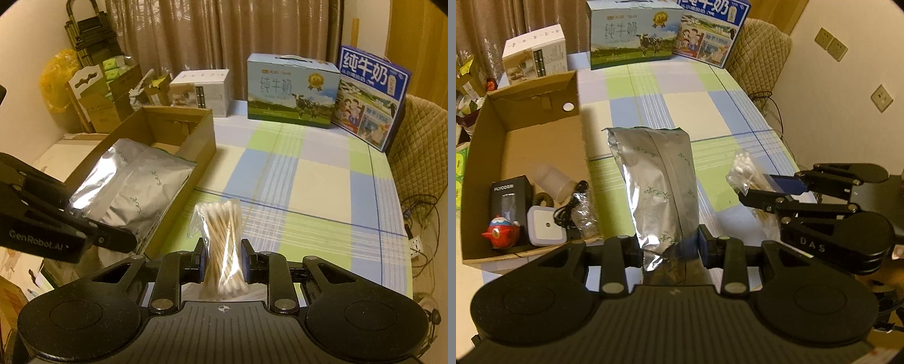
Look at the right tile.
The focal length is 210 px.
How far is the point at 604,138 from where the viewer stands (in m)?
0.430

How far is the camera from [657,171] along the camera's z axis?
0.127 metres

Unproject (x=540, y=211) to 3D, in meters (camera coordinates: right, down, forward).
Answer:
(-0.213, 0.054, 0.278)

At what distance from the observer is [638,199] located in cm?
11.8

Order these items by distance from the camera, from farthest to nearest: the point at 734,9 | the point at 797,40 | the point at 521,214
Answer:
the point at 797,40 > the point at 734,9 > the point at 521,214

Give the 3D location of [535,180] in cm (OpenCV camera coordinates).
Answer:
(-27.3, 0.5, 34.3)

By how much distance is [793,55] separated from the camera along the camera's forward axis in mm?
810

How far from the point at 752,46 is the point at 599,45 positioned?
630 millimetres

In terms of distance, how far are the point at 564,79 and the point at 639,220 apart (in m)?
0.369

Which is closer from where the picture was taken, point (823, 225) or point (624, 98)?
point (823, 225)

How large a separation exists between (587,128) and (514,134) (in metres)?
0.188

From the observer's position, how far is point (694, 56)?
2.160 ft

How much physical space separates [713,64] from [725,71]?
0.162 ft

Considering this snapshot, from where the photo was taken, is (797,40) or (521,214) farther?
(797,40)

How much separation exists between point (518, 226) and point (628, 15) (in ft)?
1.800

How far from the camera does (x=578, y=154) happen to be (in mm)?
396

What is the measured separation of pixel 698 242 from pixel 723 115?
489 millimetres

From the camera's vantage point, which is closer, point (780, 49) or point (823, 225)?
point (823, 225)

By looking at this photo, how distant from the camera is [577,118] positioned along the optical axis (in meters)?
0.435

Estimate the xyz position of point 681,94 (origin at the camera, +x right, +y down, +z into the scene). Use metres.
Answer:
(0.020, -0.232, 0.556)

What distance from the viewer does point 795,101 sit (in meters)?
0.906

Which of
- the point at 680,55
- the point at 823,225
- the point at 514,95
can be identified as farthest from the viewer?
the point at 680,55

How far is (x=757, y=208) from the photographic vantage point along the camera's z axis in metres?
0.187
